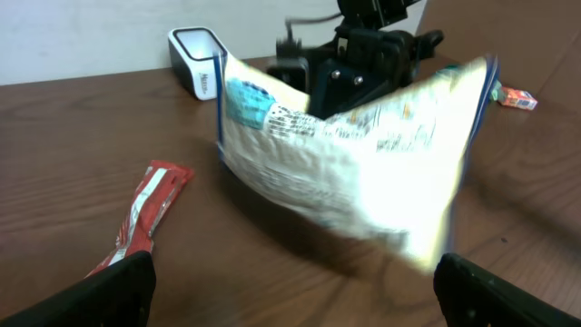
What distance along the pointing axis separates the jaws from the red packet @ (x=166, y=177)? 24.3 centimetres.
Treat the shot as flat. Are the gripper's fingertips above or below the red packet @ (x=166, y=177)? Below.
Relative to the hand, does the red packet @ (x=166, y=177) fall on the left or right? Left.
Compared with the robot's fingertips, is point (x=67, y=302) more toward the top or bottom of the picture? Bottom.
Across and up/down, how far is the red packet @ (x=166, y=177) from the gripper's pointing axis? Left 15.3 centimetres, down 10.0 centimetres.
